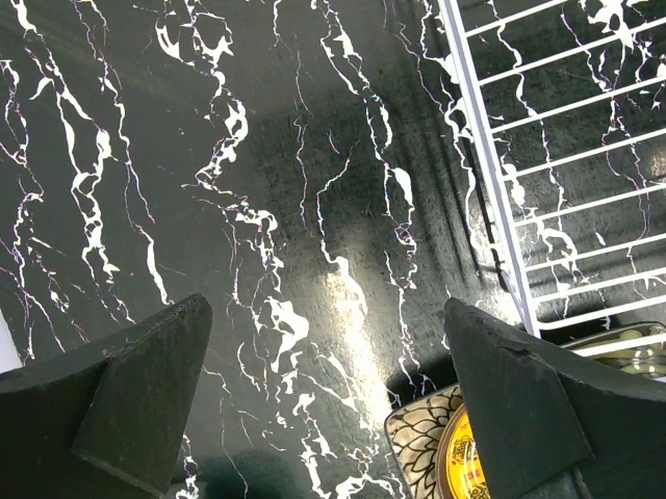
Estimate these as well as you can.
- 3D dist the spot at pixel (106, 311) to the spot at pixel (427, 263): 9.9 inches
- Euclidean the spot at pixel (2, 266)–the spot at pixel (278, 190): 9.5 inches
- the spot at pixel (2, 266) depth estimate: 13.0 inches
- the spot at pixel (278, 190) z distance from camera: 11.4 inches
- the spot at pixel (621, 32)-the spot at pixel (106, 311) closer to camera: The spot at pixel (621, 32)
- the spot at pixel (100, 57) depth value: 11.5 inches
